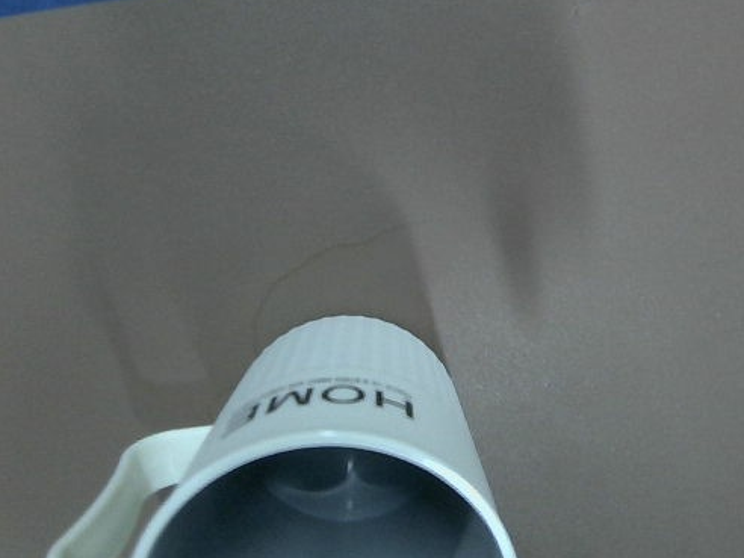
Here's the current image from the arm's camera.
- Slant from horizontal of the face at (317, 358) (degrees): 87°
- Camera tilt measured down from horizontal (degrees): 77°
